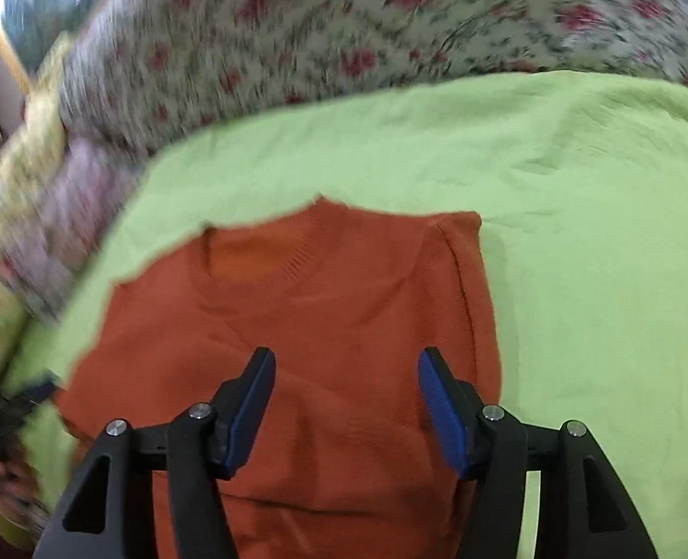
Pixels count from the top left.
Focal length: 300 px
(1) Find the distance between the point at (x=594, y=215) and the camera.
Solution: 15.0 centimeters.
(2) How far off is the point at (x=436, y=400) from whoever took this picture?
Solution: 9.4 centimeters.
(3) I'd like the distance from the camera to the point at (x=455, y=56).
Solution: 21.7 centimeters.
(4) What's the camera depth reading for the point at (x=591, y=298)?
Solution: 13.3 centimeters.
(5) Measure how far the point at (x=319, y=170) and the point at (x=455, y=56) are from each other.
Solution: 17.9 centimeters.
(6) is the camera less than 10 centimeters away from the point at (x=319, y=170)
(yes/no)
Solution: No.
(7) What's the as-the-crow-flies distance from the point at (x=591, y=298) to the point at (x=104, y=191)?
Solution: 68.8 centimeters.
